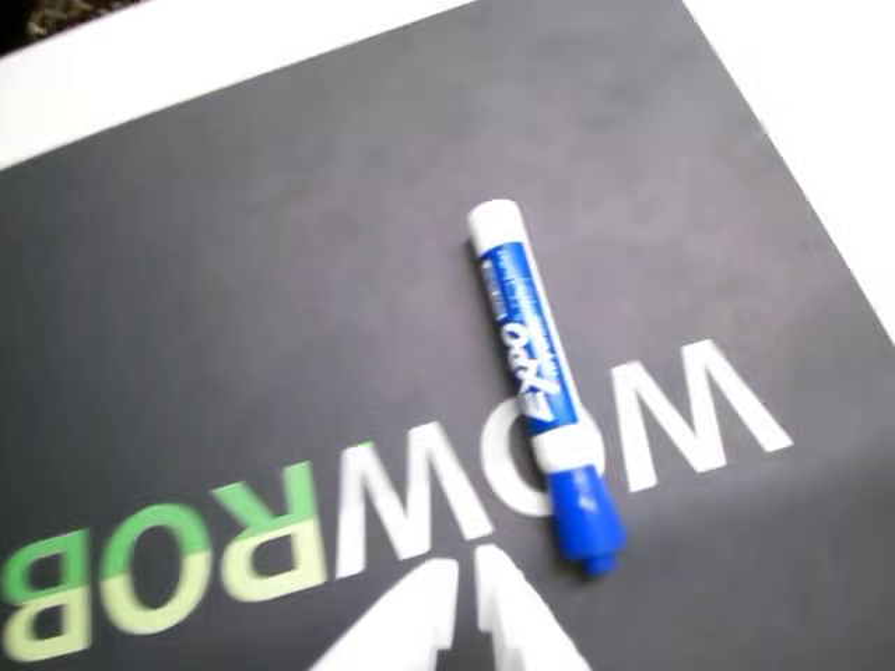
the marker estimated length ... 12 centimeters
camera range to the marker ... 13 centimeters
